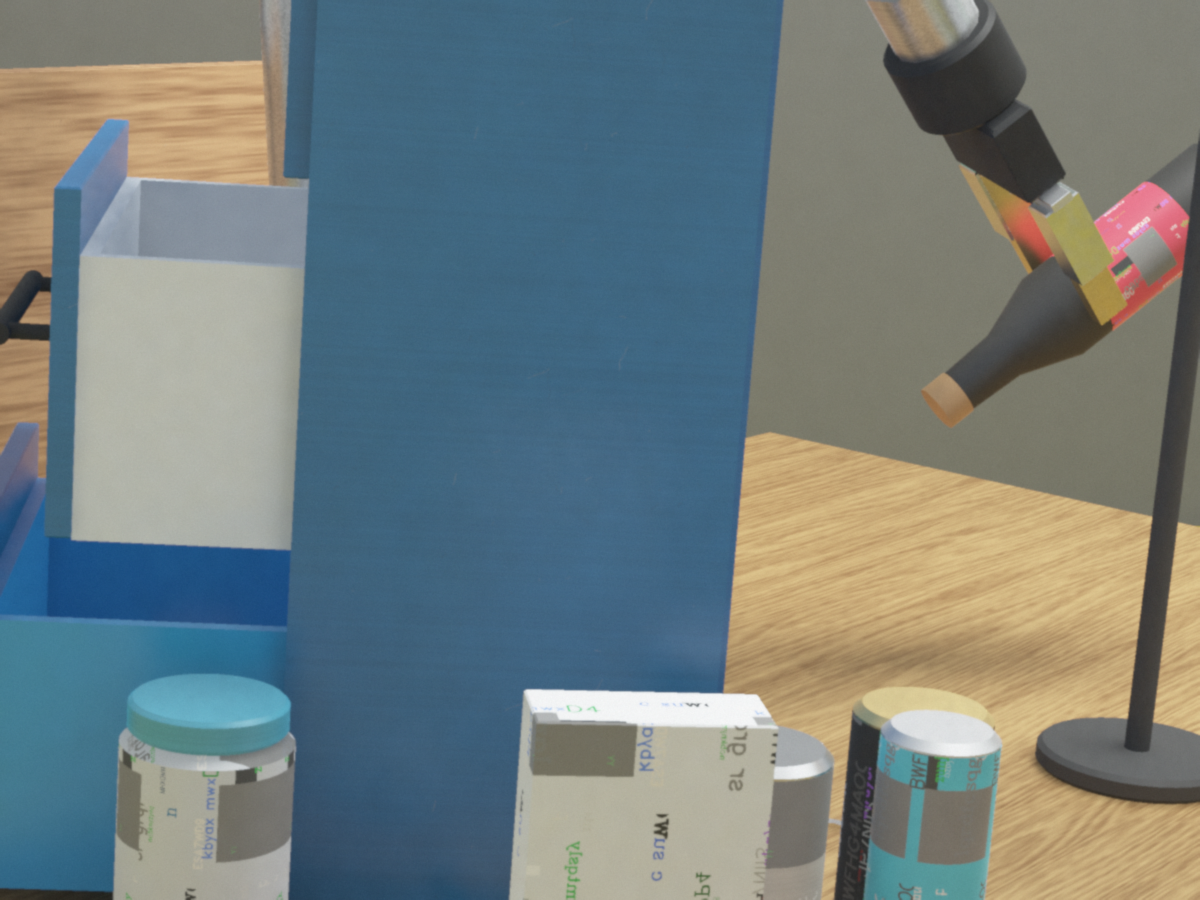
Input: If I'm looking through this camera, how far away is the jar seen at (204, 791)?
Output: 1.14 meters
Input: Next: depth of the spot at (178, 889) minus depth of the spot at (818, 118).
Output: -3.47 meters
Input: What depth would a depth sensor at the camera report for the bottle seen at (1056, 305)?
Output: 1.64 meters
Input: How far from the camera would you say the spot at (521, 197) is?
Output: 1.19 meters
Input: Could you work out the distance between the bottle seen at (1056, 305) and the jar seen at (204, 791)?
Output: 0.71 meters
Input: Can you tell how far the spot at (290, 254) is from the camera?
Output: 1.46 meters
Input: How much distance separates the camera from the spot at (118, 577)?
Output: 1.49 meters
